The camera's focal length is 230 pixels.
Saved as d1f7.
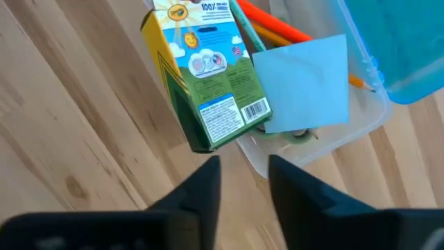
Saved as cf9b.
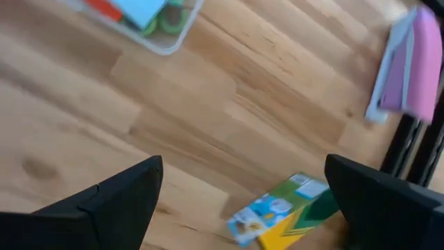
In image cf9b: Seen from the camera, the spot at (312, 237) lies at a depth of 0.33m.
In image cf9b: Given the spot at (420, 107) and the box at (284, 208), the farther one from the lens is the spot at (420, 107).
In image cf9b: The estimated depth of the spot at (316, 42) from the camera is 0.33m.
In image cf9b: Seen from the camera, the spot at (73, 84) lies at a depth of 0.24m.
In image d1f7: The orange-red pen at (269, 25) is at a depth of 0.20m.
